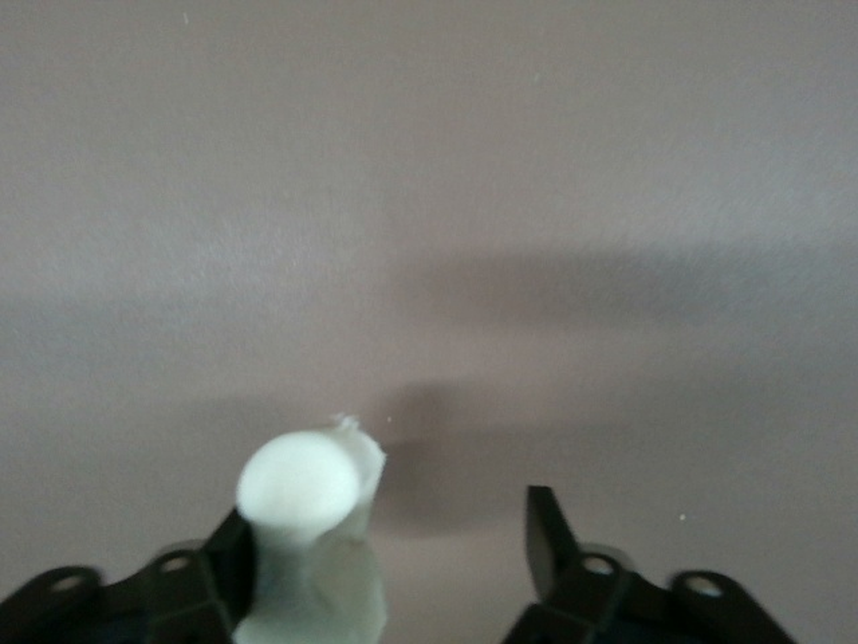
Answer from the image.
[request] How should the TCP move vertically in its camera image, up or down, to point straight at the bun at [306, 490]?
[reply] up
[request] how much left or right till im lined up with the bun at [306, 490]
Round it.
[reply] 2 cm to the left
